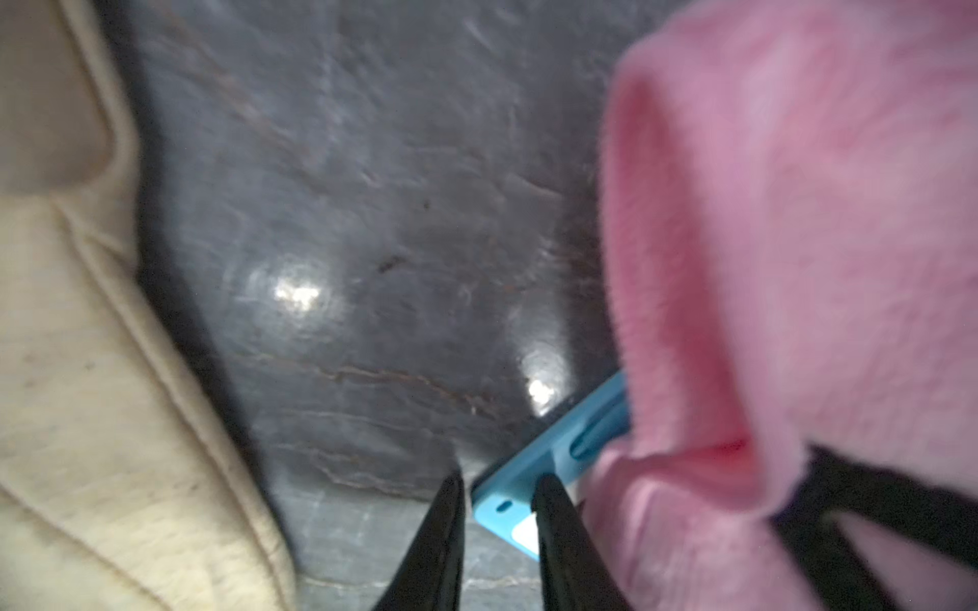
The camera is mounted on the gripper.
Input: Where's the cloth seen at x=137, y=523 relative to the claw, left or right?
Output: I'm going with left.
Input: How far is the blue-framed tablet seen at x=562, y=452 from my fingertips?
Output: approx 24 mm
